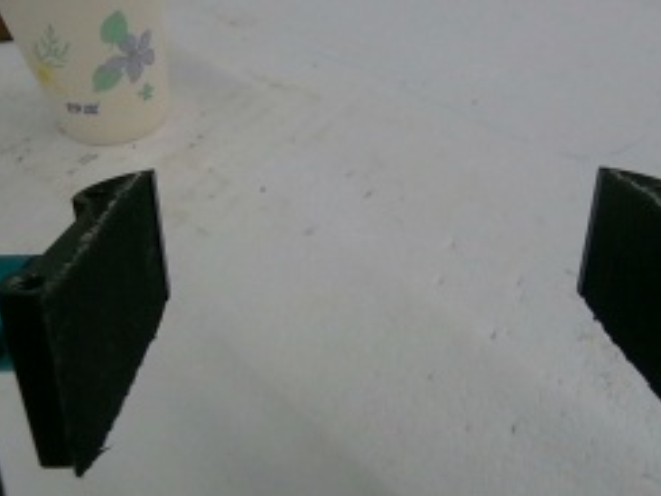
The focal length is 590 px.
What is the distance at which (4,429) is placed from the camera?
0.580 feet

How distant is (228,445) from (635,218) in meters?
0.127

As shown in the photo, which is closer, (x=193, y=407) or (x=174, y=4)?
(x=193, y=407)

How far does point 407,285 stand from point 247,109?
131 millimetres

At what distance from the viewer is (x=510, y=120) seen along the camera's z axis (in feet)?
0.928

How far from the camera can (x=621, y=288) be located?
0.101m

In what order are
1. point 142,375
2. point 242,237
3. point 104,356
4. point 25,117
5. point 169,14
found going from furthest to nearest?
1. point 169,14
2. point 25,117
3. point 242,237
4. point 142,375
5. point 104,356

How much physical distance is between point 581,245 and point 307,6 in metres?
0.232

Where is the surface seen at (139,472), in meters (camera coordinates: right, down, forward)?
(-0.055, 0.064, 0.168)

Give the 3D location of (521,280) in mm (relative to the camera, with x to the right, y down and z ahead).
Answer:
(70, 12, 216)

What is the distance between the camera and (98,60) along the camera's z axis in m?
0.238

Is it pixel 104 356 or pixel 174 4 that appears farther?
pixel 174 4

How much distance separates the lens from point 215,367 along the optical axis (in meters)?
0.192

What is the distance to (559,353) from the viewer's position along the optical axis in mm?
195

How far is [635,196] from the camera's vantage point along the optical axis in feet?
0.317

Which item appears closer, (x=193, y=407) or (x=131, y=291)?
(x=131, y=291)

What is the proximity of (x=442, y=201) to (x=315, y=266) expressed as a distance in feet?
0.207

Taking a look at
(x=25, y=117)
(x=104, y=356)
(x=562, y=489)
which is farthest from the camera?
(x=25, y=117)

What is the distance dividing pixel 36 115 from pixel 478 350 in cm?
23.5

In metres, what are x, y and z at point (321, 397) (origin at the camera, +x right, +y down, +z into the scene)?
(-0.003, 0.046, 0.184)

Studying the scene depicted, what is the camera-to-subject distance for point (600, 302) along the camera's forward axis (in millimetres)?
110

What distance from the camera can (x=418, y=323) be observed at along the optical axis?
203 mm

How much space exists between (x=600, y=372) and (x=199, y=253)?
0.146 meters
